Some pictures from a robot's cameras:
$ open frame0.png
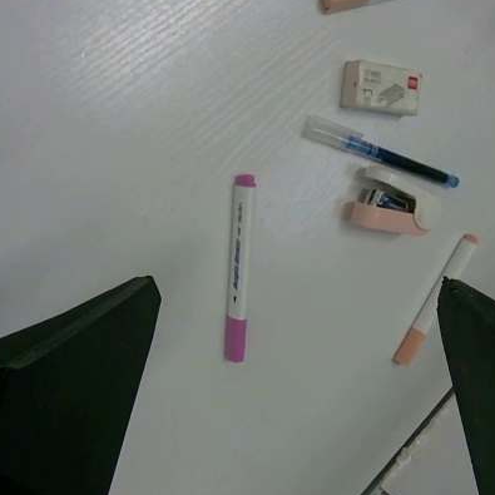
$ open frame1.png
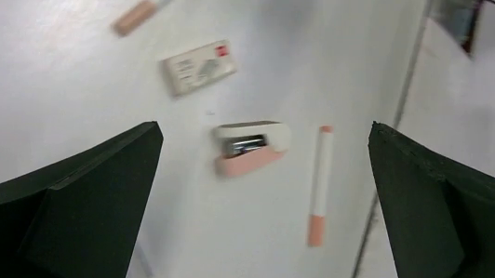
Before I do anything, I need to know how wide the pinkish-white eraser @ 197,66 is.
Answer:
1.2 in
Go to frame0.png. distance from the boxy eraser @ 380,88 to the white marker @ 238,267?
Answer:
5.9 in
